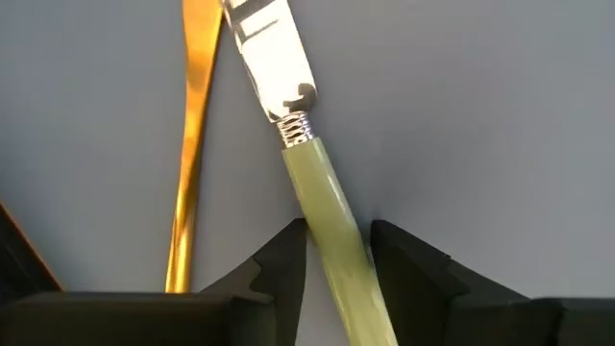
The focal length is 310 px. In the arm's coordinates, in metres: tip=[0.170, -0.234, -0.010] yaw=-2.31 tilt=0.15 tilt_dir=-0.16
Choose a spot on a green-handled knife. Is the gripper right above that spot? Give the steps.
Green-handled knife: at (259, 18)
Going straight down, the gripper lands at: (339, 230)
Gap right in the image ≈ -0.025 m
Gap up in the image ≈ 0.069 m
Image right, in the arm's axes = (cos(yaw), sin(yaw)) = (cos(-2.31), sin(-2.31)) = (-0.674, -0.739)
Image up, in the arm's axes = (-sin(yaw), cos(yaw)) = (0.739, -0.674)
Move = gap right × image right + gap up × image up = -0.025 × (-0.674, -0.739) + 0.069 × (0.739, -0.674) = (0.068, -0.028) m
Goal = tip + move = (0.170, -0.234) + (0.068, -0.028) = (0.238, -0.262) m
Length of the move = √(0.068² + (-0.028)²) = 0.074 m
Lined up (within 0.02 m)? 0.074 ≥ 0.02, so no
